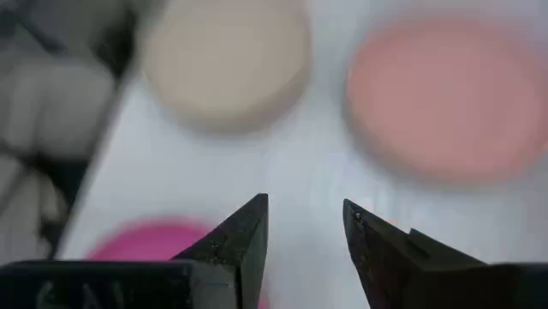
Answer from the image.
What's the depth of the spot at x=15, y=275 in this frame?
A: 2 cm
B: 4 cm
B
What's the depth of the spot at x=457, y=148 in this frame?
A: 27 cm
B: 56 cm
A
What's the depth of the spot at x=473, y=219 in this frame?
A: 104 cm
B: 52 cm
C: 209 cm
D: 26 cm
D
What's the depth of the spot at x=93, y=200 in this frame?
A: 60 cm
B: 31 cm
B
